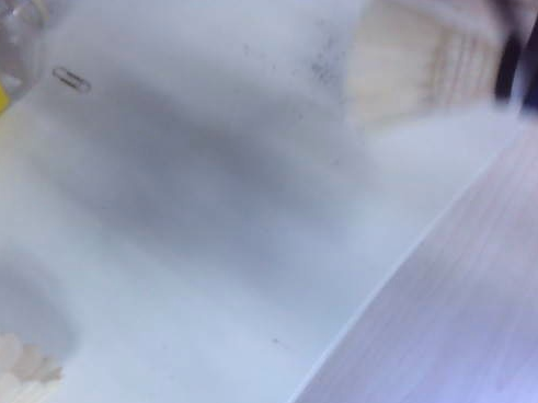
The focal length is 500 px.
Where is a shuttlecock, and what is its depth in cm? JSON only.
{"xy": [415, 65], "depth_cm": 22.5}
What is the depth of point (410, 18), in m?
0.22
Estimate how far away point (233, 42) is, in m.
0.32
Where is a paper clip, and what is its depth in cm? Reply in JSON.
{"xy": [60, 72], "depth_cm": 31.4}
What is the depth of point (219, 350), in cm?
24.9
